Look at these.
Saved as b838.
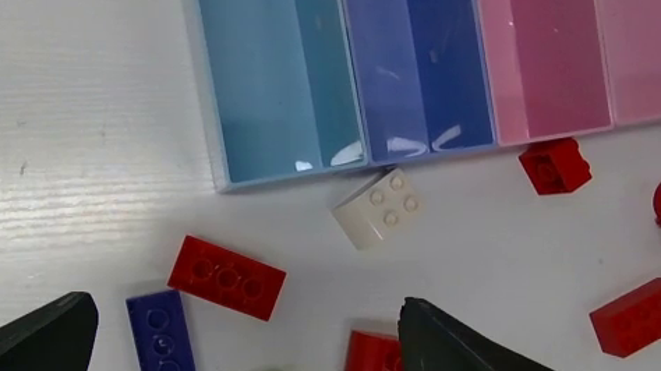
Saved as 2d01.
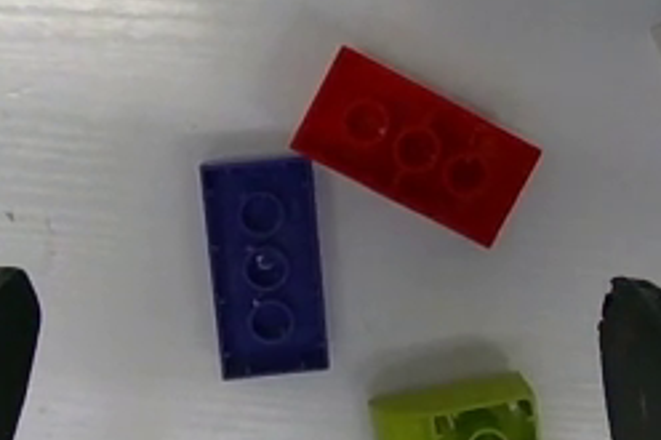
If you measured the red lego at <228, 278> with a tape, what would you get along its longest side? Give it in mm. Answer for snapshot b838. 64 mm
